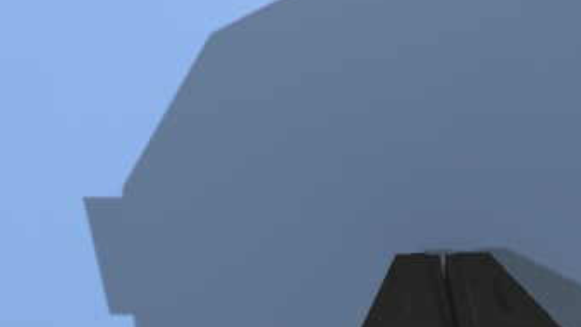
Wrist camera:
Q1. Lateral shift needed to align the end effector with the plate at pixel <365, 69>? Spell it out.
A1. left by one centimetre

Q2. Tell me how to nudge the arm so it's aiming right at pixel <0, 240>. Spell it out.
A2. left by seven centimetres, up by zero centimetres

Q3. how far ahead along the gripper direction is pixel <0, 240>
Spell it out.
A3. one centimetre

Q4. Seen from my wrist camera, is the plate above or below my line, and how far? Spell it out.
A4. up by three centimetres

